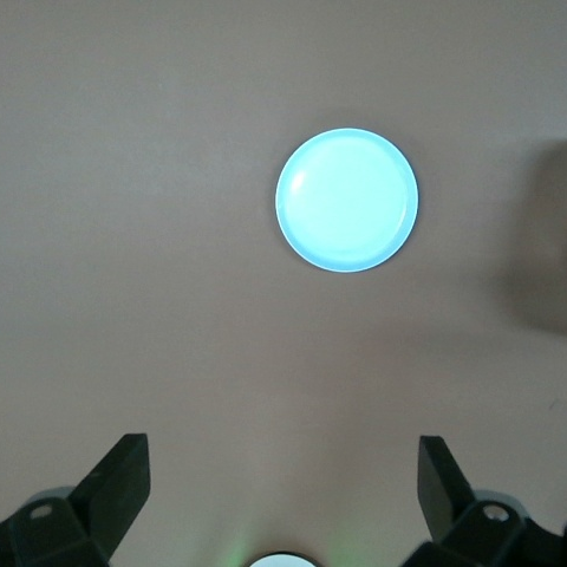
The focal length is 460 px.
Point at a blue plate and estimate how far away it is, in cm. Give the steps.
Position in the image: (346, 188)
Edge pixels: (346, 129), (346, 272)
Size in pixels = 272 − 129 = 143 px
Physical size ≈ 18.6 cm
Distance from the camera = focal length × physical size ÷ size in pixels = 460 × 18.6 ÷ 143 = 59.8 cm
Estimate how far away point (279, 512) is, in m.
0.705
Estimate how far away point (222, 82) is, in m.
0.600
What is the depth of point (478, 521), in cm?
10.2
